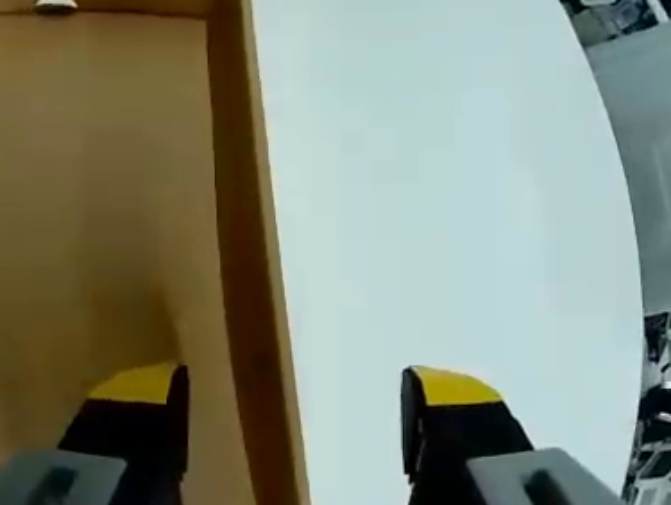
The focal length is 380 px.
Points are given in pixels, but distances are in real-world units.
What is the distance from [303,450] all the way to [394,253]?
0.535ft

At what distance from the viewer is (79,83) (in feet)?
0.369

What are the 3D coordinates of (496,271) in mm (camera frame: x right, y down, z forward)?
(134, 19, 294)

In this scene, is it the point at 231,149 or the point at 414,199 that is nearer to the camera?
the point at 231,149

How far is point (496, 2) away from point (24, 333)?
1.746 ft

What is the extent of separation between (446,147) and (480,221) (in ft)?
0.213

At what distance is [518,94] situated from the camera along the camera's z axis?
0.341m

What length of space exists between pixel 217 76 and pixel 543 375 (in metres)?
0.364

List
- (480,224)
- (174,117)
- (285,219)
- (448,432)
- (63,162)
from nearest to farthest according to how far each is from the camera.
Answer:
(448,432)
(63,162)
(174,117)
(285,219)
(480,224)

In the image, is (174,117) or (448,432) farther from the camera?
(174,117)

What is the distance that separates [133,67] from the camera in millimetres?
125

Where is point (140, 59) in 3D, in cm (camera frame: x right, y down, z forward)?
(-8.0, -7.9, 12.6)

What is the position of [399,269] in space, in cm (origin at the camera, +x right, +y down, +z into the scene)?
(4.4, 1.2, 25.5)

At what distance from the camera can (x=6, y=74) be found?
94mm

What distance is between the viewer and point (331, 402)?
8.92 inches

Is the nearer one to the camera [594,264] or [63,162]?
[63,162]

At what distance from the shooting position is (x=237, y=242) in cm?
12.7

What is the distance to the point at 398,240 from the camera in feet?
0.840

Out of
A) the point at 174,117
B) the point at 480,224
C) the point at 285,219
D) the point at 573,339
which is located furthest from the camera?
the point at 573,339

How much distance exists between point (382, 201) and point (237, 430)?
0.173 m

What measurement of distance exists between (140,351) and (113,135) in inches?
3.28

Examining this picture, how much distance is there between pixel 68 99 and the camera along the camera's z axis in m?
0.110

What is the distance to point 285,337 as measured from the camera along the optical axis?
11.3 cm
